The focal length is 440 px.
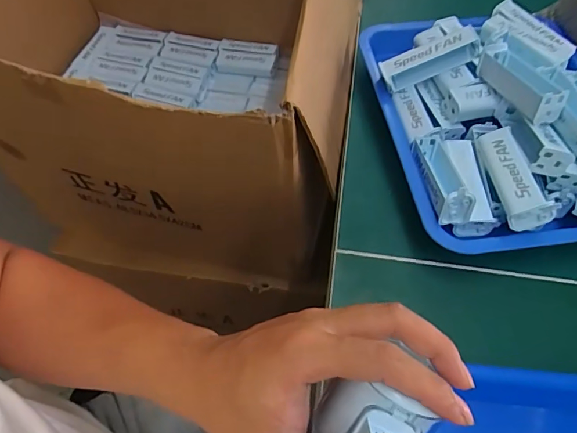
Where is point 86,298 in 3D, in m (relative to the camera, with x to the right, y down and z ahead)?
(-0.147, 0.060, 0.323)

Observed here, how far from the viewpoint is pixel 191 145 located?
0.420m

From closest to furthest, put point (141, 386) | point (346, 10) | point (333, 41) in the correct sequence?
point (141, 386) → point (333, 41) → point (346, 10)

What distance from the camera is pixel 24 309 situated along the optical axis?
316 millimetres

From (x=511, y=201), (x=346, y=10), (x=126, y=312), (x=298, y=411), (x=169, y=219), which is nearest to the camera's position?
(x=298, y=411)

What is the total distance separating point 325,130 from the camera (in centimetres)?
46.7

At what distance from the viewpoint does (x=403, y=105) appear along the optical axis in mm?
490

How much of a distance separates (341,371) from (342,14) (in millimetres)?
423

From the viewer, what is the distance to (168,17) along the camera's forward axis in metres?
0.798

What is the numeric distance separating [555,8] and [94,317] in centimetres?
65.0

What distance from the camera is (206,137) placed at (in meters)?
0.399

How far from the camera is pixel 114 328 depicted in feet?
0.959

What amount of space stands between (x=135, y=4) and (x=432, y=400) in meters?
0.806

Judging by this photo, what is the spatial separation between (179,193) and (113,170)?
0.264 feet

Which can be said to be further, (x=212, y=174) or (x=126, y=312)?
(x=212, y=174)

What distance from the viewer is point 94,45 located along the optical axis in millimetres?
821

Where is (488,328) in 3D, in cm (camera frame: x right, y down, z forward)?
(19.3, 10.8, 42.8)

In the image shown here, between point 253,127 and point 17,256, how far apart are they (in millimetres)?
211

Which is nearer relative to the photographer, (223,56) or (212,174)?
(212,174)

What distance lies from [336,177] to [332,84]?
10.3 centimetres

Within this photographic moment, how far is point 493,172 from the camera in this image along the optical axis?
412 millimetres

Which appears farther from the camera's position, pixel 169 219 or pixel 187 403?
pixel 169 219

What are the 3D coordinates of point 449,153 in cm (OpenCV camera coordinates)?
(16.6, -6.5, 45.8)
